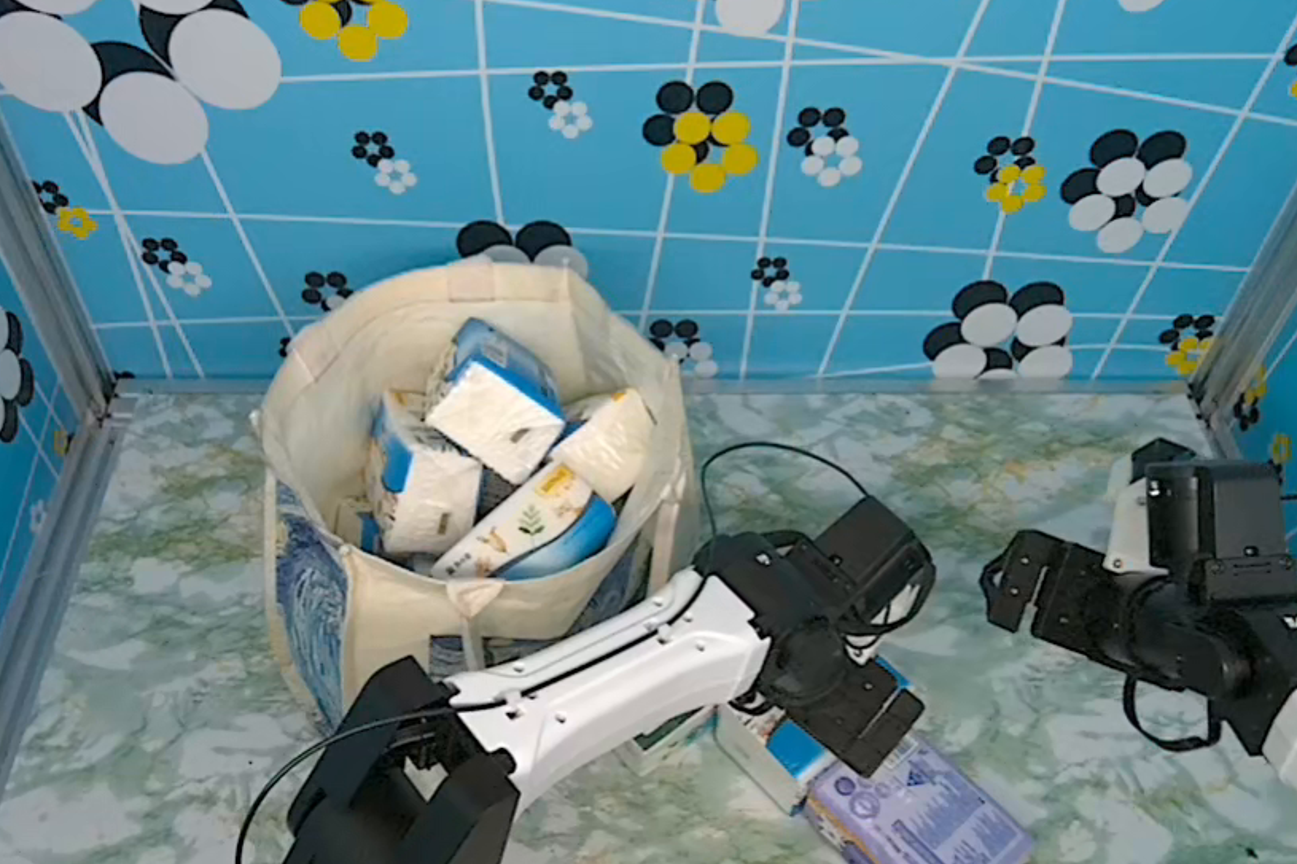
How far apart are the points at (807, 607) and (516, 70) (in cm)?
58.4
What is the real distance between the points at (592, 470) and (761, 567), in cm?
25.7
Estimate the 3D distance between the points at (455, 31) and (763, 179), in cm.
31.0
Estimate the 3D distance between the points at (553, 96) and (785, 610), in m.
0.576
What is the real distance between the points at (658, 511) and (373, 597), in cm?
20.0
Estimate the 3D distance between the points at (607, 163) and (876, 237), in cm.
27.6
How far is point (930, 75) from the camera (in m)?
1.003
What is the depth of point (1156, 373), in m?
1.251
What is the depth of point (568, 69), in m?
1.000
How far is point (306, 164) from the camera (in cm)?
107.0
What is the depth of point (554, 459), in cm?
87.9
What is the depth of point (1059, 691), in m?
1.003
